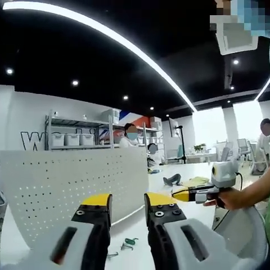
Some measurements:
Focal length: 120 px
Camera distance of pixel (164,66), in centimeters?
253
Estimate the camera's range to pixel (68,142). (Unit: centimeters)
205
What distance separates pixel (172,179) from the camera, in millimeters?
1032
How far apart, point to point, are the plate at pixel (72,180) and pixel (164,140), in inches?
221
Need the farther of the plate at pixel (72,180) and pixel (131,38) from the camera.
pixel (131,38)
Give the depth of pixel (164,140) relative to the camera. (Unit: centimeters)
572
